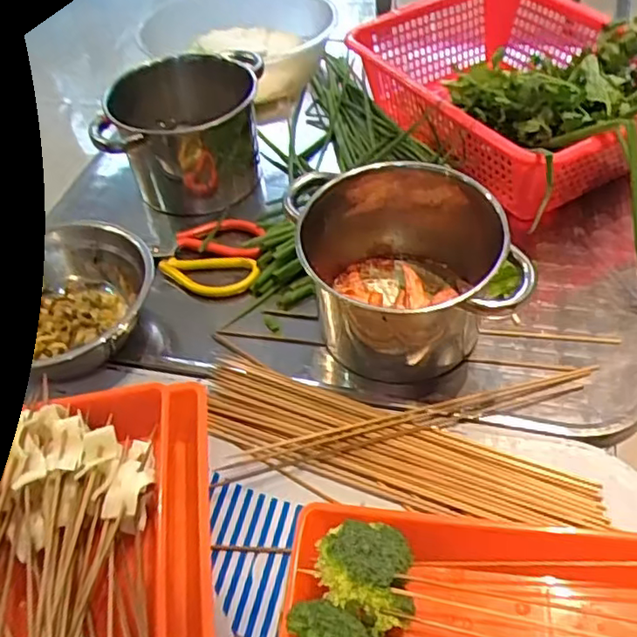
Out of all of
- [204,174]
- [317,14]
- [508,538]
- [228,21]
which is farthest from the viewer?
[228,21]

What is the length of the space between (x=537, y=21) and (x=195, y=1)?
23.24 inches

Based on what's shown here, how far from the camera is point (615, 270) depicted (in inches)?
26.26

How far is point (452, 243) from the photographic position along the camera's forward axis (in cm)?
67.7

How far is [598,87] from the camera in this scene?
2.387ft

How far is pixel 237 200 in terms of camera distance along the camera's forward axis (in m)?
0.817

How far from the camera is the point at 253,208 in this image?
0.846 meters

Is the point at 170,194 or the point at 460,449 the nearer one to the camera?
the point at 460,449

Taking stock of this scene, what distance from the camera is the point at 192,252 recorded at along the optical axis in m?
0.734

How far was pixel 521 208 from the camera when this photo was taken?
0.713 meters

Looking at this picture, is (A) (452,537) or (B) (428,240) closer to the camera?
(A) (452,537)

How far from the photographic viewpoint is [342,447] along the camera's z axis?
0.540 metres

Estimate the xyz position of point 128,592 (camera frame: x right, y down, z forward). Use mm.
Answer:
(-129, 185, 432)

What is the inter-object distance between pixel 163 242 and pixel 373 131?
31.8cm

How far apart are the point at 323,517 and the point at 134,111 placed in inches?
22.95

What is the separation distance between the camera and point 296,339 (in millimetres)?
636

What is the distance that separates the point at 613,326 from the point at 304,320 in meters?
0.301

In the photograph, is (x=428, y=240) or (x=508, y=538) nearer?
(x=508, y=538)

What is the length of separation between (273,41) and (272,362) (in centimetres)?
62.2

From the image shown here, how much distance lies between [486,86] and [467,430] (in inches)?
17.15

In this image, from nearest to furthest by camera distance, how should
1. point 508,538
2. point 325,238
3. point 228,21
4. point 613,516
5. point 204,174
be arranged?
point 508,538 → point 613,516 → point 325,238 → point 204,174 → point 228,21

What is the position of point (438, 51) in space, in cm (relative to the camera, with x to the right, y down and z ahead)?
(17.7, -39.2, 93.8)

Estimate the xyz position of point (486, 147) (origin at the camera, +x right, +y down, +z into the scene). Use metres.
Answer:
(0.180, -0.184, 0.685)
